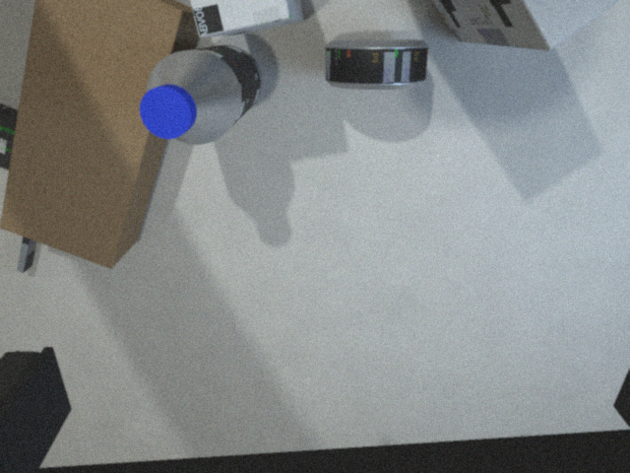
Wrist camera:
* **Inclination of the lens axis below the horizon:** 66 deg
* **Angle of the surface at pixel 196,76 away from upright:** 26 deg
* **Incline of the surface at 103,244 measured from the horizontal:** 0 deg
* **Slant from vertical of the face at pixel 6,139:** 90 deg
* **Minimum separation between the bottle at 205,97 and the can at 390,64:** 0.060 m
